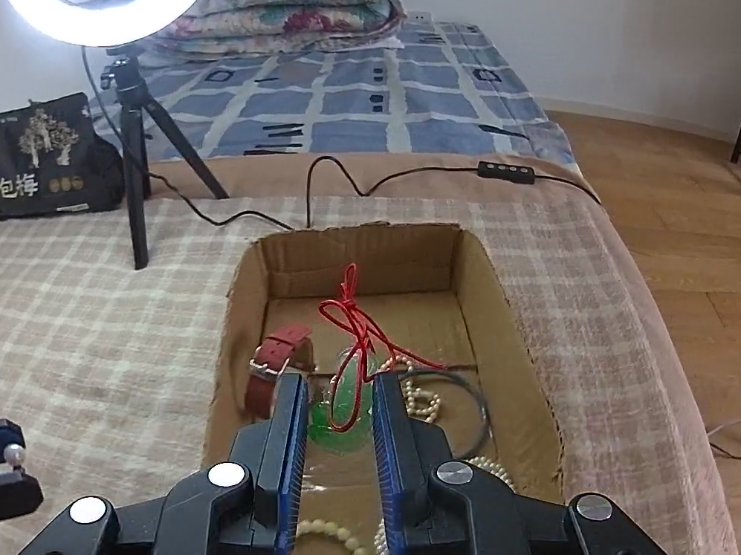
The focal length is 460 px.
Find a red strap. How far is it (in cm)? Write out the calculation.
Pixel: (288, 346)
Endpoints: (244, 401), (310, 331)
Apparent size = √((310 − 244)² + (401 − 331)²) = 96 px
Actual size ≈ 5.8 cm
Depth = focal length × actual size ÷ apparent size = 460 × 5.8 ÷ 96 = 27.8 cm
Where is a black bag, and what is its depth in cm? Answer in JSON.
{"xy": [36, 162], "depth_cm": 46.3}
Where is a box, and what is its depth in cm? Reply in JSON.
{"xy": [429, 282], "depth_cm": 35.8}
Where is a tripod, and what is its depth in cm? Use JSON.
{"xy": [123, 74], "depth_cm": 36.6}
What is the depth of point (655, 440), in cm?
23.4
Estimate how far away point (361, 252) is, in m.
0.34
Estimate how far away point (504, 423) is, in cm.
25.4
